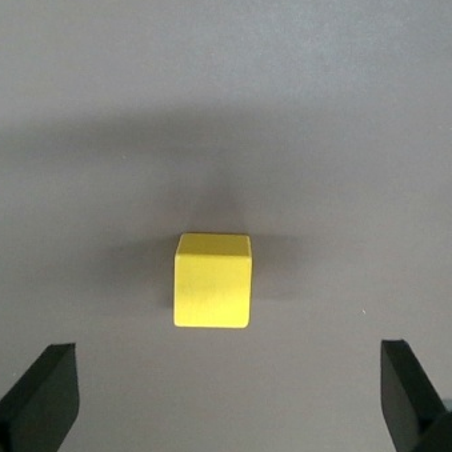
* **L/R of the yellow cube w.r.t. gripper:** Left
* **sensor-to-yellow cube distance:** 335 millimeters
